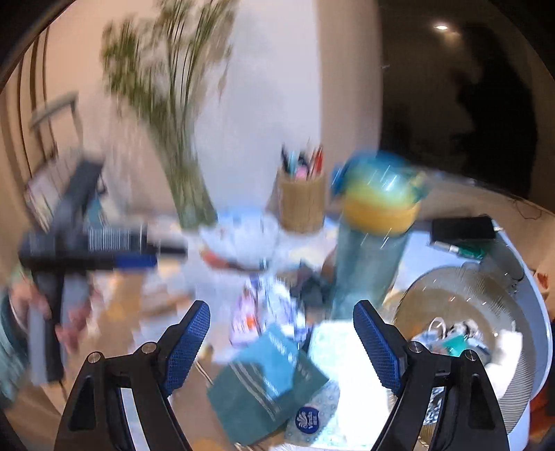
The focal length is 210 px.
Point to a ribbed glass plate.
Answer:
[461,295]

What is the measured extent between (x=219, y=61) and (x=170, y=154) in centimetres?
21.1

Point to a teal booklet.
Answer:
(267, 382)

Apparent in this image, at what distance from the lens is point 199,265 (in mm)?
397

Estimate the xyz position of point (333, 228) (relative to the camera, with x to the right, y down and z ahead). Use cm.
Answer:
(11.6, -2.7, 45.5)

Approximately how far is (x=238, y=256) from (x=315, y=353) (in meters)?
0.209

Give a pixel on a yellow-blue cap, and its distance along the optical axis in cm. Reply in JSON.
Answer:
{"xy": [375, 222], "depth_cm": 13.8}

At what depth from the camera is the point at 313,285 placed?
291mm

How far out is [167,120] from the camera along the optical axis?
30.9 centimetres

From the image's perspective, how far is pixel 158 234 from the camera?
1.577ft

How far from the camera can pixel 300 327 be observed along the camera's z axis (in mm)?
239

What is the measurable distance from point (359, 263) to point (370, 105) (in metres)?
0.306

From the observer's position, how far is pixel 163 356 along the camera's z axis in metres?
0.064

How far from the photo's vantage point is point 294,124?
0.358 m

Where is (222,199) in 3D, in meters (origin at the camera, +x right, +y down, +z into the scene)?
(-0.140, -0.099, 0.497)

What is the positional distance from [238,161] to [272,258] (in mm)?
222

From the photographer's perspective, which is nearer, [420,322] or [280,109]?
[420,322]

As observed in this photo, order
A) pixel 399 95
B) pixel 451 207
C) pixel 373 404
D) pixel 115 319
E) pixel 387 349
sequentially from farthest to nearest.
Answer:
pixel 451 207 → pixel 115 319 → pixel 399 95 → pixel 373 404 → pixel 387 349

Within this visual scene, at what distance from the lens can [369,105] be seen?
0.300m
